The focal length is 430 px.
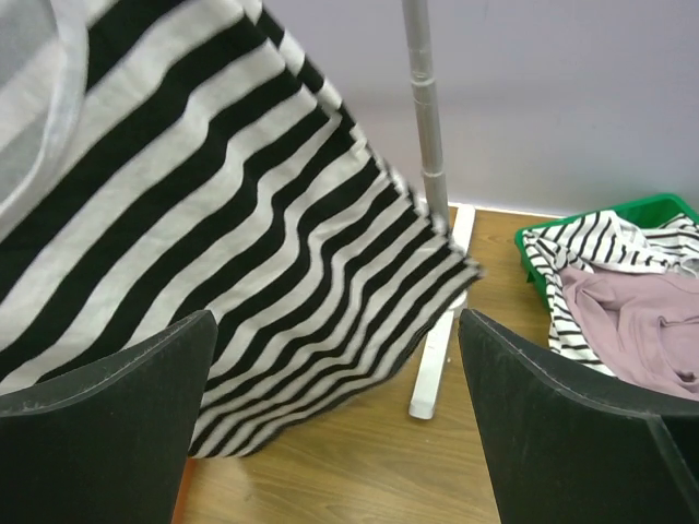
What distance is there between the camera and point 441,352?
0.583 metres

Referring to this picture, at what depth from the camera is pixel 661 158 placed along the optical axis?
0.594m

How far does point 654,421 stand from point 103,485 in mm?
94

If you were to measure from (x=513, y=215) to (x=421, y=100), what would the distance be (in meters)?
0.409

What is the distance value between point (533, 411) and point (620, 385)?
0.056 ft

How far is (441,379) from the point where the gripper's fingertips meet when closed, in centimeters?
46.7

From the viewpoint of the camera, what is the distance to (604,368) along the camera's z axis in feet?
1.550

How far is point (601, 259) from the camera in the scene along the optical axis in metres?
0.592

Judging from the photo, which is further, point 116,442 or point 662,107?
point 662,107

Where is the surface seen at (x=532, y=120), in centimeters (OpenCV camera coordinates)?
(26.0, -20.8, 61.5)

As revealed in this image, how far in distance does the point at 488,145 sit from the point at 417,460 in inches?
18.51

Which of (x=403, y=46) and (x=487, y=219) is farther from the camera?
(x=487, y=219)

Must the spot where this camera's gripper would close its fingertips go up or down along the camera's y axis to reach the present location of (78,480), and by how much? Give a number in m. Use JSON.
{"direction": "down", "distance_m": 0.019}

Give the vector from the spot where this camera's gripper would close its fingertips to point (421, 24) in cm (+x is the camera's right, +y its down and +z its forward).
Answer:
(6.1, -21.3, 19.4)

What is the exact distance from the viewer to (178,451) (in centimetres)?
11.7

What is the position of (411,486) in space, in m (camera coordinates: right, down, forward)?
(0.070, 0.263, 0.505)

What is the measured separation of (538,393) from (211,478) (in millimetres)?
574

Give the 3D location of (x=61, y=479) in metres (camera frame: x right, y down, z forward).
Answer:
(-0.049, 0.036, 0.071)

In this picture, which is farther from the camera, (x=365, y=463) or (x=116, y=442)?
(x=365, y=463)

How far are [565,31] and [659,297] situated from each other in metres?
0.354

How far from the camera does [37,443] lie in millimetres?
66

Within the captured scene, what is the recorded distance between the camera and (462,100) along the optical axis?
0.629m

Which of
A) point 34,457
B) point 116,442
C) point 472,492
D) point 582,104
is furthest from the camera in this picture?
point 582,104

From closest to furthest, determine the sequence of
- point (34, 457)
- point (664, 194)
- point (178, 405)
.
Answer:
point (34, 457) < point (178, 405) < point (664, 194)

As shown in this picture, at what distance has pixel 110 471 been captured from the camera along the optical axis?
0.085 metres

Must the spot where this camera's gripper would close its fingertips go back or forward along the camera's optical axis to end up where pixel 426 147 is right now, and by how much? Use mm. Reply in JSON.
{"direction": "forward", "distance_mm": 283}

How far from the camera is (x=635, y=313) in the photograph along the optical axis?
20.96 inches
